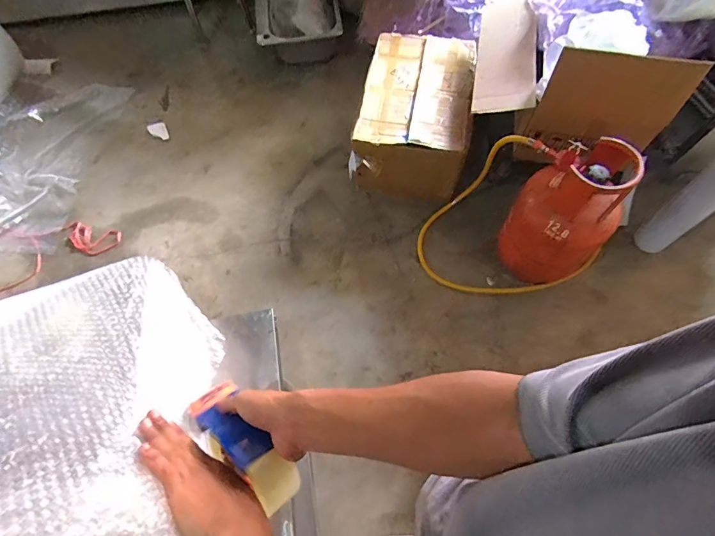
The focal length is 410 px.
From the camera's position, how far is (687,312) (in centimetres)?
139.9

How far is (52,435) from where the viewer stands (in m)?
0.412

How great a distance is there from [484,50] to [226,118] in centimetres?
113.0

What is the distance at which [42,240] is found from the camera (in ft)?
5.495

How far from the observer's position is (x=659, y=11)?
124.0cm

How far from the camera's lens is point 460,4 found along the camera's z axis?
5.627ft

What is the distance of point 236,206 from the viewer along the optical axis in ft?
5.491

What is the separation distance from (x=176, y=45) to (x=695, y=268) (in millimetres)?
2475

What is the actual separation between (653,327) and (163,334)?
1517mm

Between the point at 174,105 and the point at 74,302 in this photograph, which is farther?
the point at 174,105

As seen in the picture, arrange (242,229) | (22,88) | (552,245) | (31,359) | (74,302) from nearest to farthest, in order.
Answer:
1. (31,359)
2. (74,302)
3. (552,245)
4. (242,229)
5. (22,88)

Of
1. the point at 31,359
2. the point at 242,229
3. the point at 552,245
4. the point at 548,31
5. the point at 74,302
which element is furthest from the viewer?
the point at 242,229

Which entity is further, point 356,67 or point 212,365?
point 356,67

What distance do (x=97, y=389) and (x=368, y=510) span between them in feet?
3.338

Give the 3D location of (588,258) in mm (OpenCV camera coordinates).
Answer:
(716, -31, 1264)

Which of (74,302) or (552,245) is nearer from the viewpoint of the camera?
(74,302)

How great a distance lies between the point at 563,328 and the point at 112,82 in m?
2.354

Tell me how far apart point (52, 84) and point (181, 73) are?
1.954 feet

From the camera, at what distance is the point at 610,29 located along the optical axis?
109.1 cm

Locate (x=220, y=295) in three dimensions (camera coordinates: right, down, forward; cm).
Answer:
(-52.7, 10.7, 156.2)

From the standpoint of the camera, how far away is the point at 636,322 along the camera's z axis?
1.410 m

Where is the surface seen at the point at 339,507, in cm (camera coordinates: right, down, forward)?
(-5.2, 71.3, 121.0)

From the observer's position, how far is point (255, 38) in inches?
77.02
